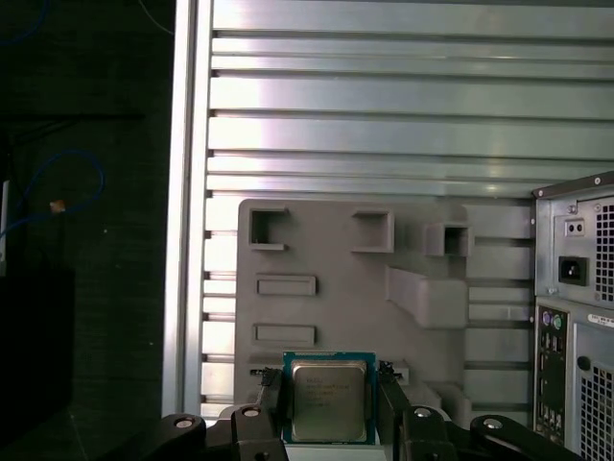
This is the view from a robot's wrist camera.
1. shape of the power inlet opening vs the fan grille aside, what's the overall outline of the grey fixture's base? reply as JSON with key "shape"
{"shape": "rectangular"}
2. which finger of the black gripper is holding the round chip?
Both fingers, and the chip is square.
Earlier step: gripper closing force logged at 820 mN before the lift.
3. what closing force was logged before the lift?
820 mN
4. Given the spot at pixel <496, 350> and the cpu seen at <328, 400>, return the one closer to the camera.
Pretty sure it's the cpu seen at <328, 400>.
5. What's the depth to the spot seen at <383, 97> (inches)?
The spot seen at <383, 97> sits about 14.6 in away.
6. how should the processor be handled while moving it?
By its edges, no touching the contacts underneath.
